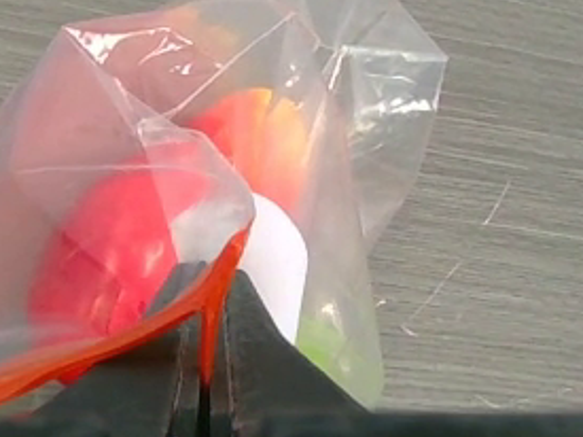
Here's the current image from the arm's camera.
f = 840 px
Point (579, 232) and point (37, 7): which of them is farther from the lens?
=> point (579, 232)
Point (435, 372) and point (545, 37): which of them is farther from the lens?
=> point (545, 37)
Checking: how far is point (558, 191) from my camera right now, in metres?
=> 0.431
